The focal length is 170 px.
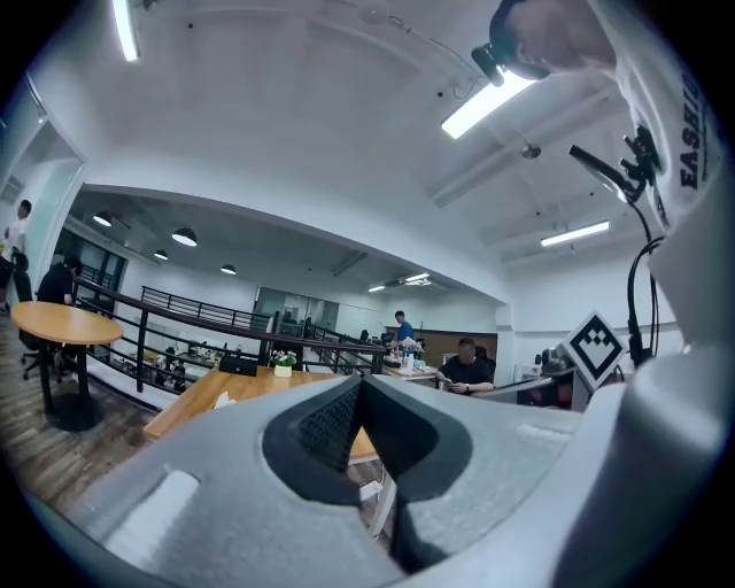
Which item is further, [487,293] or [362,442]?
[487,293]

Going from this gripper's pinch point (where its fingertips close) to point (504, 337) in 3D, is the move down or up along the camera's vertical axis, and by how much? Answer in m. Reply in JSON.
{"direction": "down", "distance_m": 1.087}

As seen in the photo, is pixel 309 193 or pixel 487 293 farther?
pixel 487 293

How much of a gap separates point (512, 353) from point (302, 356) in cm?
667.3

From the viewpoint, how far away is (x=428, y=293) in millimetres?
6148

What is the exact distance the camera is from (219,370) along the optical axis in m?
0.880

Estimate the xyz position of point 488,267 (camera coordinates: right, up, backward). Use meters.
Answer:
(2.781, 0.540, -3.306)

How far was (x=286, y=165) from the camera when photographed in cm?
173.6

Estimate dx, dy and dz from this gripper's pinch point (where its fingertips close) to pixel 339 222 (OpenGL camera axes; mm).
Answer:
(-267, 858, -1815)

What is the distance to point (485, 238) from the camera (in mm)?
3363

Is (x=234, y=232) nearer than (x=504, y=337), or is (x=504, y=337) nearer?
(x=504, y=337)

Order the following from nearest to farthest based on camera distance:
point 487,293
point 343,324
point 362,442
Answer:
point 362,442
point 487,293
point 343,324

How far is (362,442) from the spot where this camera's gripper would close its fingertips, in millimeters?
691

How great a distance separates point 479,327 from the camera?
14.140 ft

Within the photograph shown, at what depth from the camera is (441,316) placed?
550.6cm

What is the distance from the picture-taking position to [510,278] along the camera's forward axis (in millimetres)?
3698

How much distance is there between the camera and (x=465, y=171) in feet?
6.988

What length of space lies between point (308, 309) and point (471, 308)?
5.879 meters

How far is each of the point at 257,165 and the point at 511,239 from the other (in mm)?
4653

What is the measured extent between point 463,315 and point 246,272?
7.617 metres

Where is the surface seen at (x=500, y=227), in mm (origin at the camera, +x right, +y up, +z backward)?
(2902, 1338, -2967)

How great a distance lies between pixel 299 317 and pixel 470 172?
683.9 centimetres

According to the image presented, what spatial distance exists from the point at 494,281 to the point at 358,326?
5046 millimetres

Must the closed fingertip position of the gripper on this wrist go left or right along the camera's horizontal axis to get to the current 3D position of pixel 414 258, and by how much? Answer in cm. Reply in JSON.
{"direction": "right", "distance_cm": 71.3}

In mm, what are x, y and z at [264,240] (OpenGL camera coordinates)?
(-3215, 1695, -5223)

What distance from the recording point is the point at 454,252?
279.5 centimetres

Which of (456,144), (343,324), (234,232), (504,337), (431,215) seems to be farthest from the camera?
(343,324)
